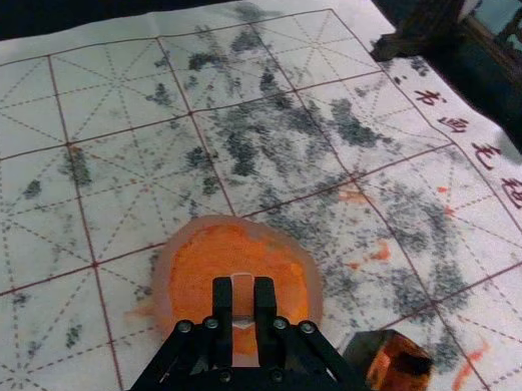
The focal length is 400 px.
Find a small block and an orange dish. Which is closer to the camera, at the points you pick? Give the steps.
Small block: at (243, 302), depth ≈ 15.0 cm
Orange dish: at (197, 268), depth ≈ 23.4 cm
Depths: 15.0 < 23.4
Closer to the camera: small block
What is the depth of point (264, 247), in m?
0.246
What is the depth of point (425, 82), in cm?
37.4
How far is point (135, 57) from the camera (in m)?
0.356
